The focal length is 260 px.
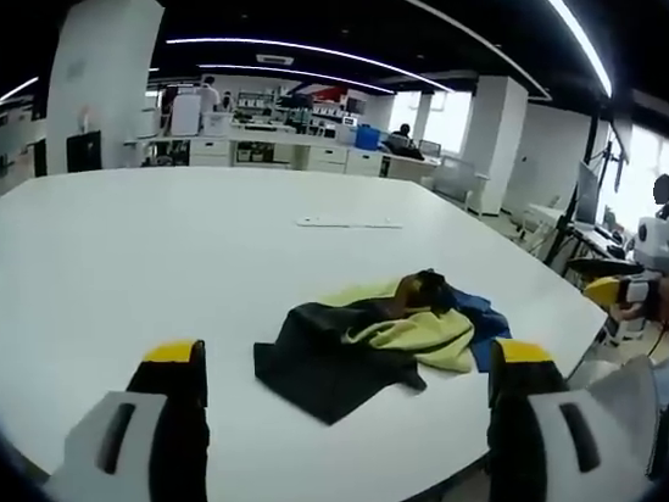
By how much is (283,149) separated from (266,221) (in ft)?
14.76

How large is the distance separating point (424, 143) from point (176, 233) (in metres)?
4.80

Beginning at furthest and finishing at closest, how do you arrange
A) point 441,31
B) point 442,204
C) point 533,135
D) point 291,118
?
point 291,118 → point 533,135 → point 441,31 → point 442,204

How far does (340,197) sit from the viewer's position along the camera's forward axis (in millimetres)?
865

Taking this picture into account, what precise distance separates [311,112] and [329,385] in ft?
19.92

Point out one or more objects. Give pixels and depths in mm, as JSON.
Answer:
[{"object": "thin strip", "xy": [349, 223], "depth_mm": 675}, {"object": "garment", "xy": [372, 345], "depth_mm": 299}, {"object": "white worktop", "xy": [187, 254], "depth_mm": 429}]

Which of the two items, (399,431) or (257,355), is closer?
(399,431)

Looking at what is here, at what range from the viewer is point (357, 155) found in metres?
2.54

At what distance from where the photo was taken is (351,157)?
2.53 meters

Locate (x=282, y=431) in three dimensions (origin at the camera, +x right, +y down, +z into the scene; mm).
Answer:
(-52, 175, 199)

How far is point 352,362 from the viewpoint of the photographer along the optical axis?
0.29 m

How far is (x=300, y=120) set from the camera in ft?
17.36

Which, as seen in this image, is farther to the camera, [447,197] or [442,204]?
[447,197]

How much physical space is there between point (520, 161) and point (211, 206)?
18.152 ft

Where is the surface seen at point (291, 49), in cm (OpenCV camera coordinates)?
(-99.4, -440.2, 432.9)

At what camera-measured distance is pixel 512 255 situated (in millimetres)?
668

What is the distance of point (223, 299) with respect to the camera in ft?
1.15

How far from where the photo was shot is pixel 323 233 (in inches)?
23.76
